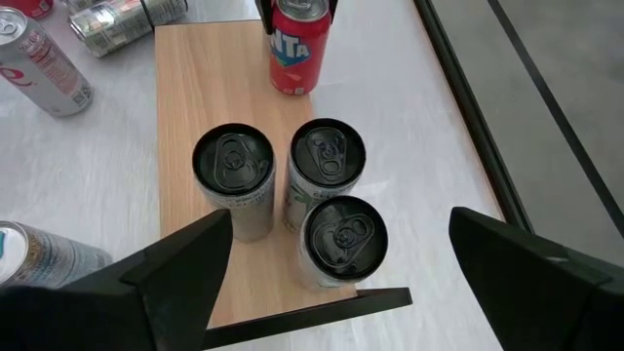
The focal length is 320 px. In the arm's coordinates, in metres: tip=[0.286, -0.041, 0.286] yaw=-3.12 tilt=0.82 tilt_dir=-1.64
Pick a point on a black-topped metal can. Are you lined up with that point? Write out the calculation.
Black-topped metal can: at (343, 240)
Going straight down, the gripper lands at: (312, 275)
Gap right in the image ≈ 0.019 m
Gap up in the image ≈ 0.021 m
Image right, in the arm's axes = (cos(yaw), sin(yaw)) = (cos(-3.12), sin(-3.12)) = (-1.000, -0.022)
Image up, in the arm's axes = (-sin(yaw), cos(yaw)) = (0.022, -1.000)
Move = gap right × image right + gap up × image up = 0.019 × (-1.000, -0.022) + 0.021 × (0.022, -1.000) = (-0.019, -0.021) m
New position = tip + move = (0.286, -0.041) + (-0.019, -0.021) = (0.267, -0.062) m
Length of the move = √((-0.019)² + (-0.021)²) = 0.028 m
Lined up (within 0.02 m)? 0.028 ≥ 0.02, so no
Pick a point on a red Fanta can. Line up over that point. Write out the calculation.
Red Fanta can: at (302, 18)
Going straight down, the gripper lands at: (312, 275)
Gap right in the image ≈ -0.010 m
Gap up in the image ≈ 0.245 m
Image right, in the arm's axes = (cos(yaw), sin(yaw)) = (cos(-3.12), sin(-3.12)) = (-1.000, -0.022)
Image up, in the arm's axes = (-sin(yaw), cos(yaw)) = (0.022, -1.000)
Move = gap right × image right + gap up × image up = -0.010 × (-1.000, -0.022) + 0.245 × (0.022, -1.000) = (0.015, -0.245) m
New position = tip + move = (0.286, -0.041) + (0.015, -0.245) = (0.301, -0.286) m
Length of the move = √(0.015² + (-0.245)²) = 0.245 m
Lined up before moving (within 0.02 m)? 0.245 ≥ 0.02, so no
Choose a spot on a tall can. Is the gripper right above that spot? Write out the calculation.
Tall can: at (37, 68)
Going straight down, the gripper lands at: (312, 275)
Gap right in the image ≈ -0.296 m
Gap up in the image ≈ 0.223 m
Image right, in the arm's axes = (cos(yaw), sin(yaw)) = (cos(-3.12), sin(-3.12)) = (-1.000, -0.022)
Image up, in the arm's axes = (-sin(yaw), cos(yaw)) = (0.022, -1.000)
Move = gap right × image right + gap up × image up = -0.296 × (-1.000, -0.022) + 0.223 × (0.022, -1.000) = (0.301, -0.216) m
New position = tip + move = (0.286, -0.041) + (0.301, -0.216) = (0.587, -0.257) m
Length of the move = √(0.301² + (-0.216)²) = 0.370 m
Lined up (within 0.02 m)? 0.370 ≥ 0.02, so no
